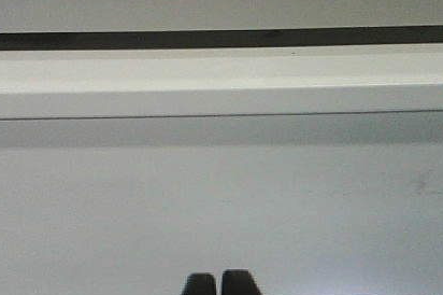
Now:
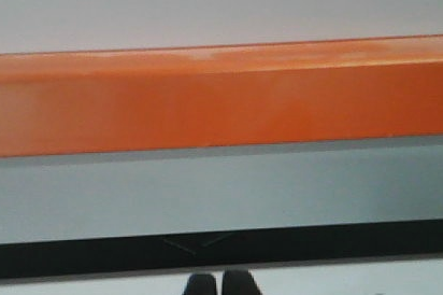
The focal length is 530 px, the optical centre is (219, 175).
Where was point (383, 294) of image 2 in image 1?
[309, 49]
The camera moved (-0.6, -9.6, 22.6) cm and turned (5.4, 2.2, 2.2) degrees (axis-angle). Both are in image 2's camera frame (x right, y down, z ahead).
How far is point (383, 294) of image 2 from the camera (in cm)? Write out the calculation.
In image 1: (309, 49)
Lens distortion: small
Corrected for the turn = (309, 49) rotated by (-5.4, -2.2, -2.2) degrees = (283, 98)
Shift in y = 98 - 294 = -196 px
Pixels from centre = 98 - 175 = -77 px
Depth = (focal length * move down - pixels from centre * move ahead) / shift = (530 * (-9.6) - (-77) * 22.6) / (-196) = (-5088 - (-1740.2)) / (-196) = -3347.8 / (-196) = 17.1 cm
